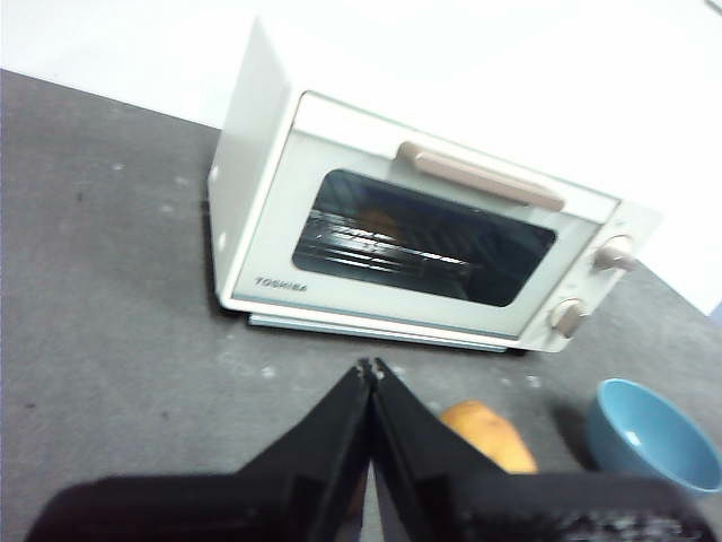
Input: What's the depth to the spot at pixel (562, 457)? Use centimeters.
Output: 45.1 cm.
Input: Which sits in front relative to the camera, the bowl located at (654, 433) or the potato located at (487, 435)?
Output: The potato.
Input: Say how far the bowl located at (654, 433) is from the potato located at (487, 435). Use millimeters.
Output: 242 mm.
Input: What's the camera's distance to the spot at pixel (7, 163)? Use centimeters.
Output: 47.9 cm.
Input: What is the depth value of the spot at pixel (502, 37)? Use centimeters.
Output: 77.3 cm.
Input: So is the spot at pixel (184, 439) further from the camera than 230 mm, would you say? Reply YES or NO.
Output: YES.
